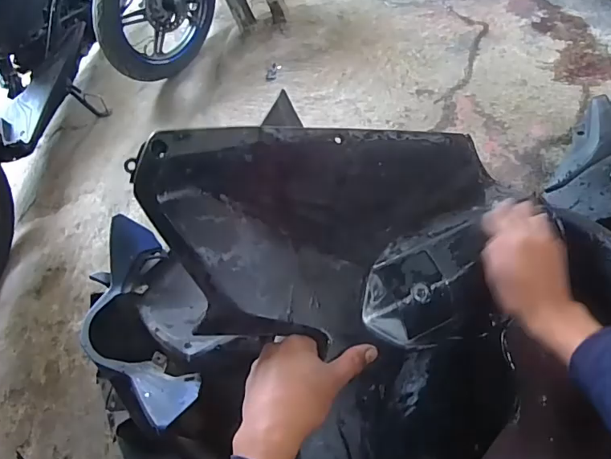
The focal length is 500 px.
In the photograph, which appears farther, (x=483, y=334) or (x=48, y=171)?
(x=48, y=171)

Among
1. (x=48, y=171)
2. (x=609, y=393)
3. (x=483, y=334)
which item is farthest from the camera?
(x=48, y=171)

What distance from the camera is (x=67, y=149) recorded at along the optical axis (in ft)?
5.136

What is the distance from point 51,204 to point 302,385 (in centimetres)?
132.3

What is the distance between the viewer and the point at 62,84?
1.485m

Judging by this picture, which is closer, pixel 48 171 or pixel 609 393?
pixel 609 393

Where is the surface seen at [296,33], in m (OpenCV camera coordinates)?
(-0.046, -0.555, 1.342)

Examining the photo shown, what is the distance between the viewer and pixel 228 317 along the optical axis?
1.371 ft

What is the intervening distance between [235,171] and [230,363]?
0.274m

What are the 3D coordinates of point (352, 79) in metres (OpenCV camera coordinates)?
(0.107, -0.373, 1.193)

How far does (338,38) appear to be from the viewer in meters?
1.311

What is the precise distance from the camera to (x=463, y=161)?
63.3cm

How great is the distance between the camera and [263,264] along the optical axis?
434 mm

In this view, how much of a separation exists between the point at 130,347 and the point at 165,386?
156 mm

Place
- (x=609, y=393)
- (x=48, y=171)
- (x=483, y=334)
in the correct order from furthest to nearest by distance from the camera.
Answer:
(x=48, y=171), (x=483, y=334), (x=609, y=393)

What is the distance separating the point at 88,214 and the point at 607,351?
128.2cm

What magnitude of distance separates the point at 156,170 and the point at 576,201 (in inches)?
26.03

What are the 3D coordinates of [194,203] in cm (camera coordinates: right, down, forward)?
(-9.8, -2.2, 42.5)

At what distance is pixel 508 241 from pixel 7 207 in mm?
1405

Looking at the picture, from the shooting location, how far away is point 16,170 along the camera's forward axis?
162.9 centimetres

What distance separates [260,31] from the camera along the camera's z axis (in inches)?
54.23

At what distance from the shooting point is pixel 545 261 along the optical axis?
437mm
